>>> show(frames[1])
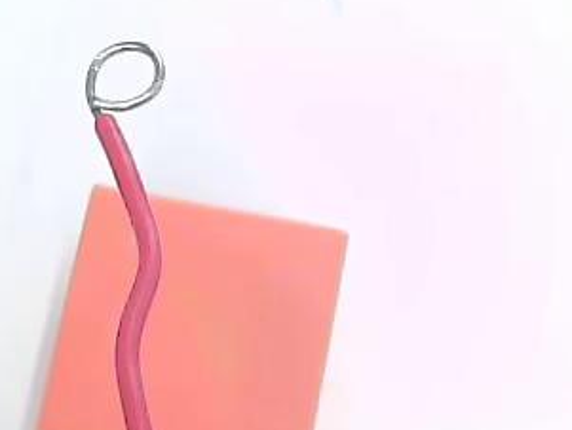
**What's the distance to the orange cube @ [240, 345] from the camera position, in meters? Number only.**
0.237

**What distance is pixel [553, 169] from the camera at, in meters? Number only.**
0.300

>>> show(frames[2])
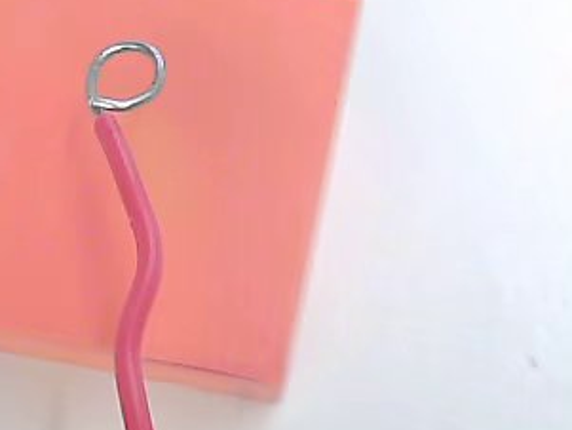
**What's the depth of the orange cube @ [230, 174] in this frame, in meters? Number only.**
0.153

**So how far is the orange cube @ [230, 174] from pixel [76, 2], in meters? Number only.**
0.029

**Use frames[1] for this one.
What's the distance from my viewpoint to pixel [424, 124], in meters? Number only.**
0.302

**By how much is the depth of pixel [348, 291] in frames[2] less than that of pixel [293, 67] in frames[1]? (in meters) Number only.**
0.108

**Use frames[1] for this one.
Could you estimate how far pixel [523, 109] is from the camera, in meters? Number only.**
0.304

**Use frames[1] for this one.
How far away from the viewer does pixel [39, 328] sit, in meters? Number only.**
0.282

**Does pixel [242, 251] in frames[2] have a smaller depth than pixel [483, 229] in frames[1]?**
yep

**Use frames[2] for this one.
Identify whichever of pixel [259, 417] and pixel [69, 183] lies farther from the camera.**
pixel [259, 417]

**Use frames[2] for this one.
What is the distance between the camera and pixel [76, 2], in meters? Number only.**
0.156

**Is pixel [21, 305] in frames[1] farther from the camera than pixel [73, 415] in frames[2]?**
yep

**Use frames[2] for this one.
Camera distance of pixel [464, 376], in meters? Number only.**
0.195

